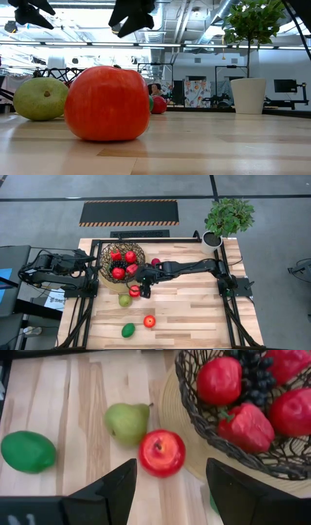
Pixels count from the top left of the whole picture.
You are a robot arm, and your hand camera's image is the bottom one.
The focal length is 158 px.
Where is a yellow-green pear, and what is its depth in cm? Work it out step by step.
Location: (127, 423)
Opposite edges: (104, 424), (147, 425)
Apparent size = sqrt((147 - 104)^2 + (425 - 424)^2) = 43 px
Physical size: about 7.1 cm
Depth = focal length * physical size / apparent size = 158 * 7.1 / 43 = 26.1 cm
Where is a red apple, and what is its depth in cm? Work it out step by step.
Location: (161, 453)
Opposite edges: (139, 448), (184, 459)
Apparent size = sqrt((184 - 139)^2 + (459 - 448)^2) = 46 px
Physical size: about 7.2 cm
Depth = focal length * physical size / apparent size = 158 * 7.2 / 46 = 24.7 cm
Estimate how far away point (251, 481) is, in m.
0.071
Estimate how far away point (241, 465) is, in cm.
29.0
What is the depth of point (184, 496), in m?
0.279
